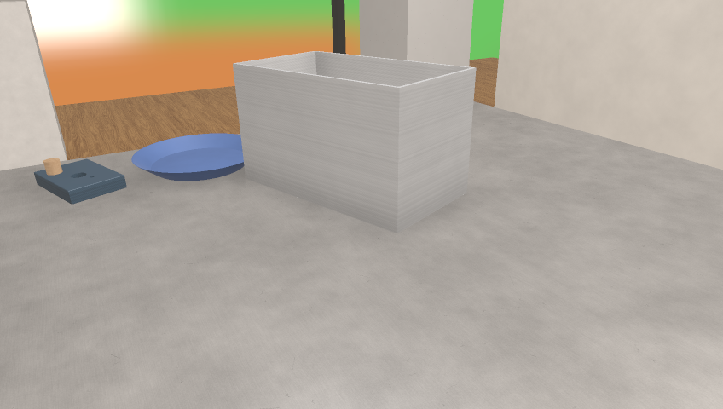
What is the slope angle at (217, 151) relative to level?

1 deg.

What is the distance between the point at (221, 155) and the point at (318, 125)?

23.9 cm.

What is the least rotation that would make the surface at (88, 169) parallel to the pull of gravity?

88 deg.

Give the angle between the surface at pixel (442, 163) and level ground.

90 deg.

